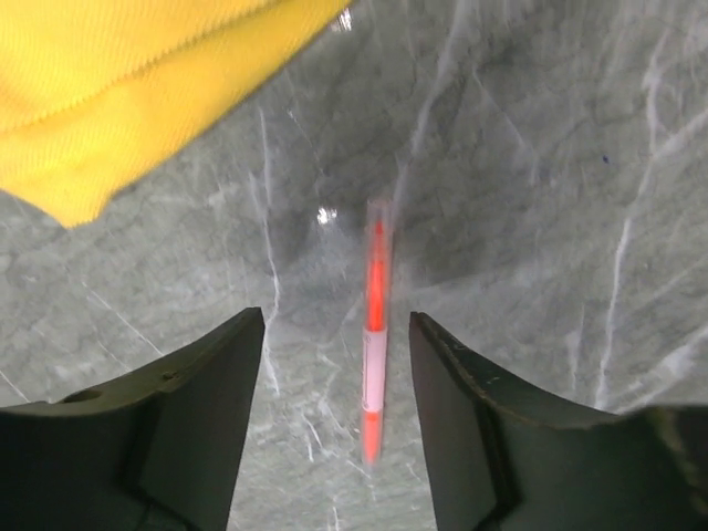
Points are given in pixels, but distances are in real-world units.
### How far off is pixel (337, 116) from pixel (686, 124)?
100 mm

### Please tell me the depth of pixel (686, 124) as seen from the camera.
122 mm

### Which is farther away in this picture, pixel (188, 131) or pixel (138, 499)?
Pixel (188, 131)

### Depth to pixel (394, 147), please.
134 mm

### I want to know how far pixel (608, 94) is from the camera.
120 mm

### Estimate the real-world distance between pixel (138, 499) and pixel (188, 131).
92 mm

### Depth of pixel (310, 99) from the viewer?
128 mm

### What is the true 3D distance from pixel (394, 147) to pixel (608, 94)?
62 mm

